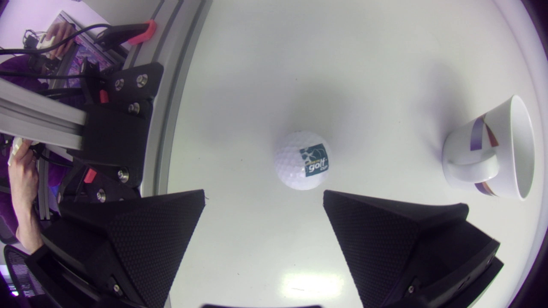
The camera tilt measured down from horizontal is 81 deg.
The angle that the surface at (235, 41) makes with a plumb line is 90 deg.
